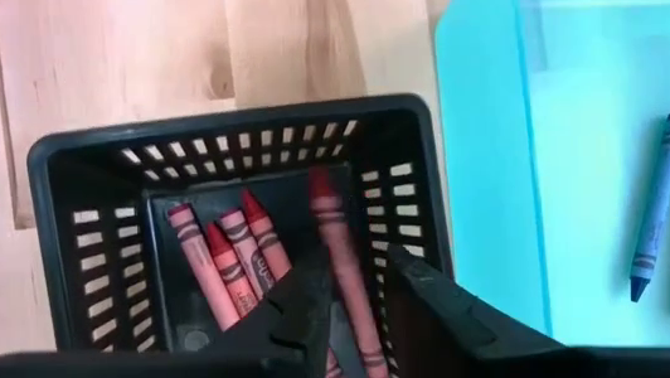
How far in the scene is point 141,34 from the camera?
0.161 metres

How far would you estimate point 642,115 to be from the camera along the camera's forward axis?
7.99 inches

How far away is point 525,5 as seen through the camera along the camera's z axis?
0.194 m

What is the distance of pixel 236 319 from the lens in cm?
15.5

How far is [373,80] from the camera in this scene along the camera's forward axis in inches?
7.03

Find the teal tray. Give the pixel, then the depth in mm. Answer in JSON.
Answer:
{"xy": [479, 164], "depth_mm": 151}

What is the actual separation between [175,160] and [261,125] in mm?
34

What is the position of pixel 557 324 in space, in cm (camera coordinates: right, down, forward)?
(10.3, 6.3, 18.9)

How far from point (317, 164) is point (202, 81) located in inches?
2.27

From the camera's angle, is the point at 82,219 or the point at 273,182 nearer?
the point at 82,219

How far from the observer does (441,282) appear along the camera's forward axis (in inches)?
3.25

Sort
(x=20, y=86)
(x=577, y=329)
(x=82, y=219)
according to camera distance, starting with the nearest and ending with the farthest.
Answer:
(x=82, y=219) < (x=20, y=86) < (x=577, y=329)

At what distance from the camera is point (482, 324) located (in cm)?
6.6

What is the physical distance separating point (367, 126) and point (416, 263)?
0.056 metres

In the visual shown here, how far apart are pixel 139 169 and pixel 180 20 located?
2.73 inches

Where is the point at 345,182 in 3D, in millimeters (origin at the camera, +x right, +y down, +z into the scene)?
(4, -3, 171)

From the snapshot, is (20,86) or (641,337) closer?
(20,86)

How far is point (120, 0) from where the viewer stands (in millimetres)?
160
